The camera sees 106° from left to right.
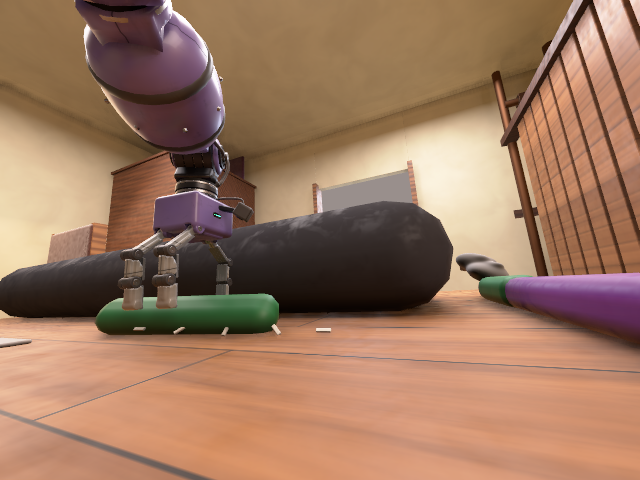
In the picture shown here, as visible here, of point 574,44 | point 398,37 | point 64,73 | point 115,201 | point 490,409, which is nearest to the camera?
point 490,409

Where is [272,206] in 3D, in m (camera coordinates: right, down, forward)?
(-0.637, -0.449, 3.255)

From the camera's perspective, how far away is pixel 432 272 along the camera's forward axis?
1.280 ft

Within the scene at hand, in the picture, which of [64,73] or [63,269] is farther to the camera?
[64,73]

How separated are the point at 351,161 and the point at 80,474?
3.024 m

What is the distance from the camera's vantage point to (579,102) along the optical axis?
3.769ft

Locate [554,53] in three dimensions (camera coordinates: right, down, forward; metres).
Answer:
(1.195, -0.950, 1.236)

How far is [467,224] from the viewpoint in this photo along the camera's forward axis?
2.306 m

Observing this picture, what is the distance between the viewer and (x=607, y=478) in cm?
6.3

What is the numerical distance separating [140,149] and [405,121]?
10.819ft

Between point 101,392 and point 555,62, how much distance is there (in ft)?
6.747

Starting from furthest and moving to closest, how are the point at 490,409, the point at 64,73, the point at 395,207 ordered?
the point at 64,73 > the point at 395,207 > the point at 490,409

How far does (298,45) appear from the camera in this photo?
193.1 cm

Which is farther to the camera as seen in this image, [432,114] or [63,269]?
[432,114]

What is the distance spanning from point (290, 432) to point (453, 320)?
298 mm

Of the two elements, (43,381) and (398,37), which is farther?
(398,37)

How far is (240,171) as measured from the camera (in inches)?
134.48

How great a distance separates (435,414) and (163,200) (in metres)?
0.404

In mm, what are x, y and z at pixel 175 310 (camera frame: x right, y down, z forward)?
(-204, 99, 342)

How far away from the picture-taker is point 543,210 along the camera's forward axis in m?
1.615

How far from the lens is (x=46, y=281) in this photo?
2.648ft

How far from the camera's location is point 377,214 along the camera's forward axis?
16.57 inches

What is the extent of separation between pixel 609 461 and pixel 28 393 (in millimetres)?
276
